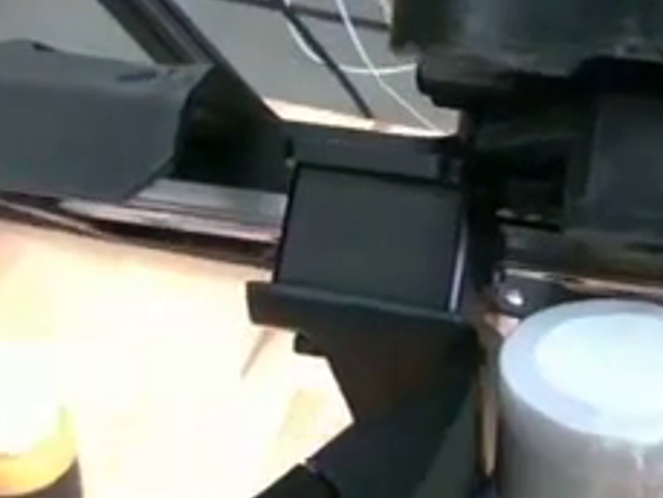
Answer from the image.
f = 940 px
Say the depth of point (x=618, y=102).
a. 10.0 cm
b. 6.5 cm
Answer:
a
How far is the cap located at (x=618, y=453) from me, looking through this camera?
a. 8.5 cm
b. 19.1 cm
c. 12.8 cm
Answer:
a
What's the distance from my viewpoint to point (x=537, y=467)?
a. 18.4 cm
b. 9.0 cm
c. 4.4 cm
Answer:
b
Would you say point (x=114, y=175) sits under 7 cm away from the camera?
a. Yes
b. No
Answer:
b
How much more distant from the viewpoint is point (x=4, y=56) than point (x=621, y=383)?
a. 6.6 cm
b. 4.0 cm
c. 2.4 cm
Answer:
b
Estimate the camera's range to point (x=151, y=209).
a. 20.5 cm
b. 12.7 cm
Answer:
b
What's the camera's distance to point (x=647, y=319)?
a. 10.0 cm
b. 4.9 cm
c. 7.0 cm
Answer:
a
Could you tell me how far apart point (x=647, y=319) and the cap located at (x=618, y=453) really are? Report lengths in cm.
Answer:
2.1 cm.
